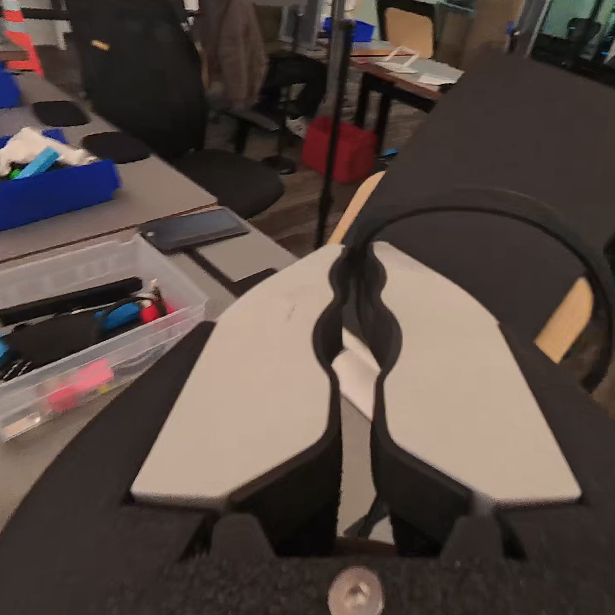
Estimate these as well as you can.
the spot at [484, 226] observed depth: 52.8 cm
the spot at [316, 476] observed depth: 7.2 cm
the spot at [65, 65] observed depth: 415.2 cm
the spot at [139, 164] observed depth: 127.6 cm
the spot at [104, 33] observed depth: 148.2 cm
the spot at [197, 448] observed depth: 7.3 cm
